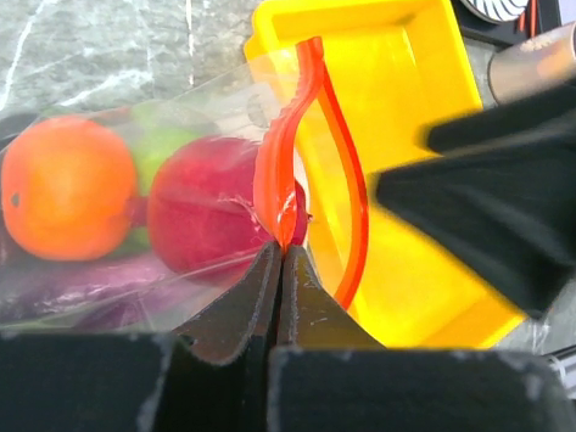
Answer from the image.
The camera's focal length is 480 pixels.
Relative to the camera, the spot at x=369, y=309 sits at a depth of 47.9 centimeters.
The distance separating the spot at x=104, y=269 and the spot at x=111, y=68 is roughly 20.1 centimeters.
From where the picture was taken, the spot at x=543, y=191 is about 15.5 centimeters away.
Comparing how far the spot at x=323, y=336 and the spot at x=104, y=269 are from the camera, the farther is the spot at x=104, y=269.
